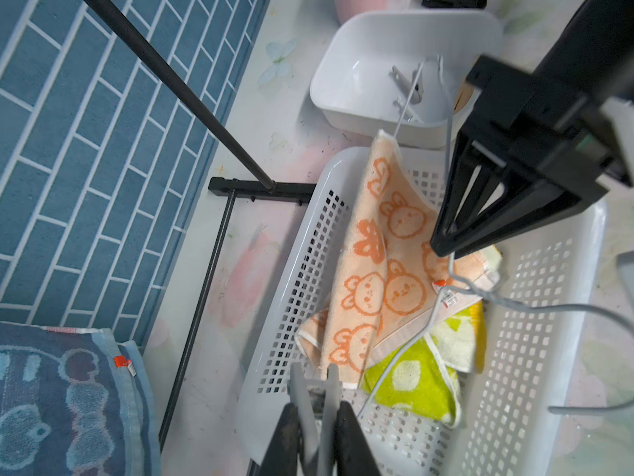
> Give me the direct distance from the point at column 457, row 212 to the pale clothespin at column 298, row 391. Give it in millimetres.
The distance is about 161 mm.
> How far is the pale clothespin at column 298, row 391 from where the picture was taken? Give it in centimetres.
It's 9.0 cm away.
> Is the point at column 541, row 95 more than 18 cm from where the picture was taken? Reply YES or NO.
NO.
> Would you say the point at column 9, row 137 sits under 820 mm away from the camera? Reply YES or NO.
YES.
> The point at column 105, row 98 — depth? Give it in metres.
0.426 m from the camera.
